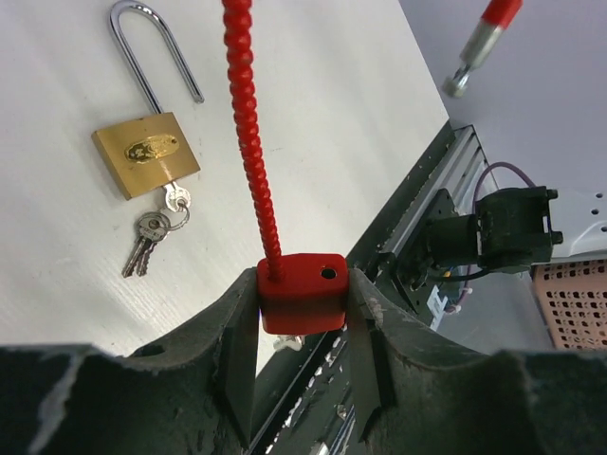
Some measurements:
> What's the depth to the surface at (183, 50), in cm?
About 28.4 cm
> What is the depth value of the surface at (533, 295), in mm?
About 791 mm
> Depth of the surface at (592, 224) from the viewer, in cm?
About 35.1 cm
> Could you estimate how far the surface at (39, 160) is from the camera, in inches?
About 8.1 in
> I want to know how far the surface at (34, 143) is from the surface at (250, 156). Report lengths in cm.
About 17.8 cm
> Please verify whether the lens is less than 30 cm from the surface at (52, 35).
Yes
